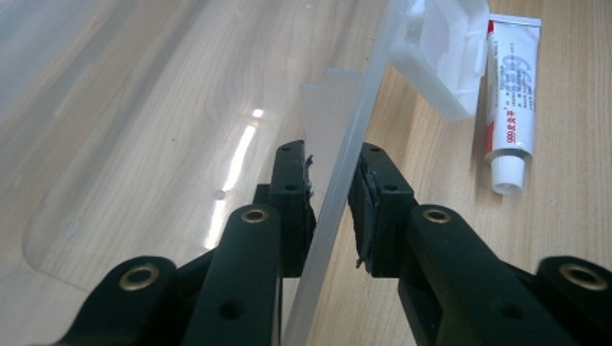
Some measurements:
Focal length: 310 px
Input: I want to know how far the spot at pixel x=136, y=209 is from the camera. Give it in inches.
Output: approx. 7.2 in
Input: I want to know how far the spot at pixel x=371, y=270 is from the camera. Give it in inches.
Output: approx. 3.4 in
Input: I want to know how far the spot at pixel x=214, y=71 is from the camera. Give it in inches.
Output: approx. 8.7 in
